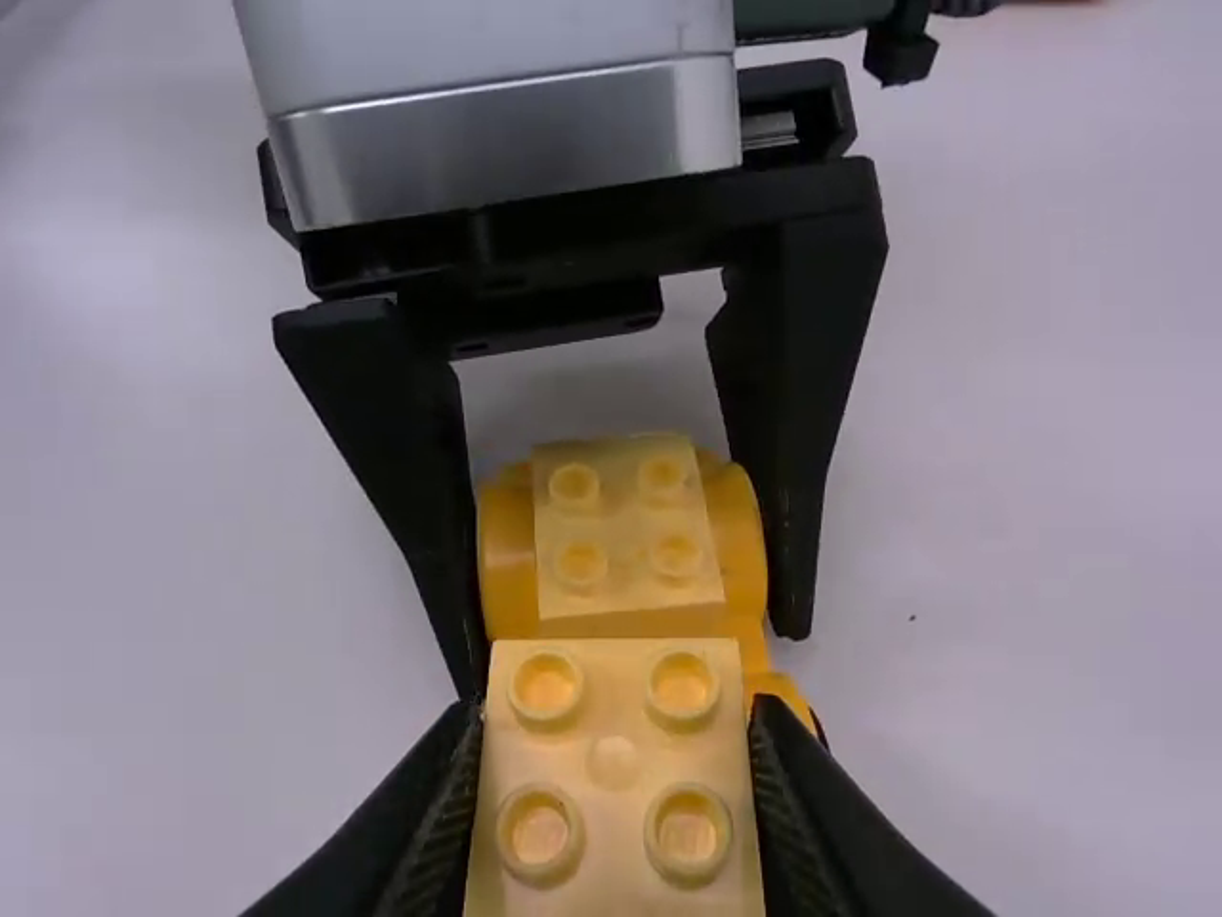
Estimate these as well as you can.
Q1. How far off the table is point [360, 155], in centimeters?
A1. 11.0cm

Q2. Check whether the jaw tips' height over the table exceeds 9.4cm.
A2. No

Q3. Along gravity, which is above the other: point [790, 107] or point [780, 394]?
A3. Point [790, 107]

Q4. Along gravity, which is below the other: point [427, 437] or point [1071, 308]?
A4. Point [1071, 308]

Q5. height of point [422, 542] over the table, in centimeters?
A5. 4.2cm

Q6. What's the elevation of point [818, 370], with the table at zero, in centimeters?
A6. 6.0cm

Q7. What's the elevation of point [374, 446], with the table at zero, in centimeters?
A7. 5.7cm

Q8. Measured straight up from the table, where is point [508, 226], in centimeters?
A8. 8.3cm

